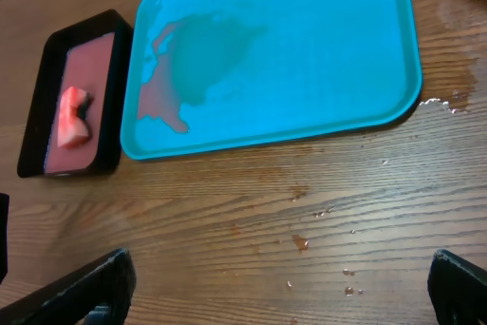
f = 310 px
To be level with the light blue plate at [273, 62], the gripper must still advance 33.3 cm.
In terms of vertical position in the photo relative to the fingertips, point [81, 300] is further down.
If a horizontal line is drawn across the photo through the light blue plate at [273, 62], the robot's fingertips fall below it.
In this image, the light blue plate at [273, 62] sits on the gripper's left.
